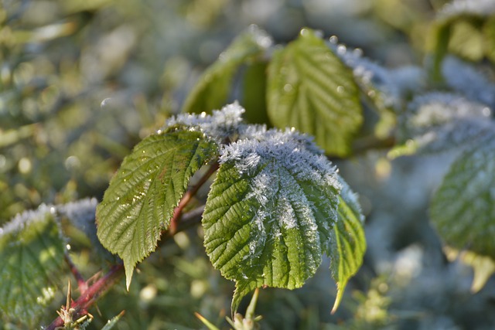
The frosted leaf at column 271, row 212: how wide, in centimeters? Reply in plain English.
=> Width-wise, the frosted leaf at column 271, row 212 comes in at 4.1 centimeters.
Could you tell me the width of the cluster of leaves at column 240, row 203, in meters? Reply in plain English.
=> In reality, the cluster of leaves at column 240, row 203 is 0.083 meters wide.
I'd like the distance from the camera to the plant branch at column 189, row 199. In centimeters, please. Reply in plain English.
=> The plant branch at column 189, row 199 has a depth from the camera of 28.0 centimeters.
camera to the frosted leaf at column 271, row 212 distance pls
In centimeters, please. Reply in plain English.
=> The estimated depth of the frosted leaf at column 271, row 212 from the camera is 25.7 centimeters.
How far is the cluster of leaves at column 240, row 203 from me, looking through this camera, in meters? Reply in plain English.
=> The cluster of leaves at column 240, row 203 appears at a camera distance of 0.257 meters.
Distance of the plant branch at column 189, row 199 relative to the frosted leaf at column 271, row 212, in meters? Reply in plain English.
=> The actual distance between the frosted leaf at column 271, row 212 and the plant branch at column 189, row 199 is close to 0.036 meters.
